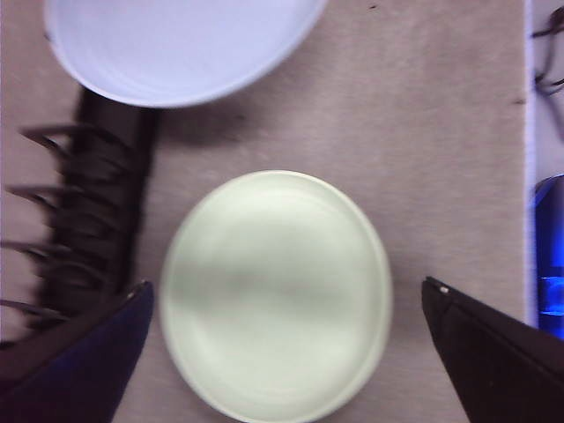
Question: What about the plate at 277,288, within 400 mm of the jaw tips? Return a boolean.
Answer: True

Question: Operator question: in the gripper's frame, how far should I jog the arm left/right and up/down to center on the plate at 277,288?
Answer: Left: 10 mm, then down: 112 mm

